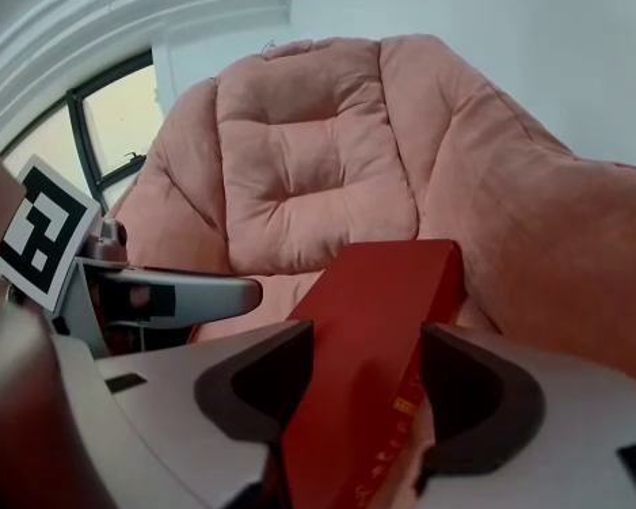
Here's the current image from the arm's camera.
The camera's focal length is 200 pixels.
Can you see a book? Write 1 for yes and 0 for no.
Answer:
1
Please report the distance between the lens and the spot at <266, 299>. Measure in mm. Answer in a sentence.
Answer:
Along the camera's viewing axis, the spot at <266, 299> is 324 mm out.
What is the distance between the camera and the spot at <391, 299>? Measure in mm. Answer in a sentence.
Answer:
The picture puts the spot at <391, 299> at a depth of 186 mm.
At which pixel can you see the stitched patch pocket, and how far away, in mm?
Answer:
I don't see any stitched patch pocket in this image.
